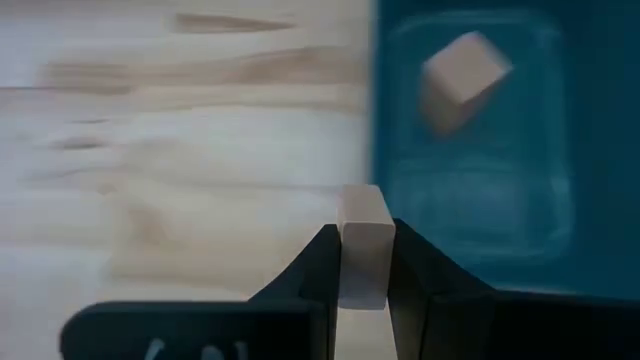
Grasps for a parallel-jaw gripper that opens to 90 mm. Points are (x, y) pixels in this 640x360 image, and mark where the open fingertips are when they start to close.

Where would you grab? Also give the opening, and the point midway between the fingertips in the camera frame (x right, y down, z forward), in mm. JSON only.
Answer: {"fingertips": [[412, 56], [481, 143]], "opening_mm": 69, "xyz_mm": [74, -51, 195]}

